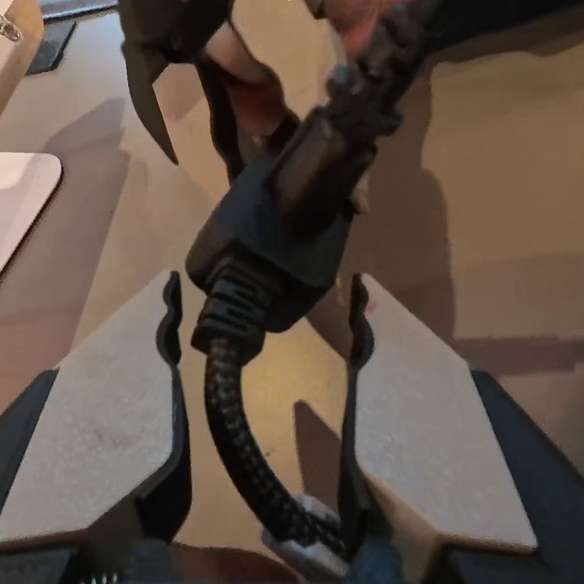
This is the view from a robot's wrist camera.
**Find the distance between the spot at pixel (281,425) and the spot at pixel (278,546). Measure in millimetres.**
Close to 103 millimetres.

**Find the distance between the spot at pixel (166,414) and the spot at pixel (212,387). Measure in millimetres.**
Close to 18 millimetres.

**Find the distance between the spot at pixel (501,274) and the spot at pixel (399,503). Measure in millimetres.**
Close to 160 millimetres.

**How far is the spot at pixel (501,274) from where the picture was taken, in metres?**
About 0.201 metres from the camera.

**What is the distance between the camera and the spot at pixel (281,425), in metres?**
About 0.193 metres.

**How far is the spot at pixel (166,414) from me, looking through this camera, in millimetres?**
Roughly 79 millimetres from the viewpoint.

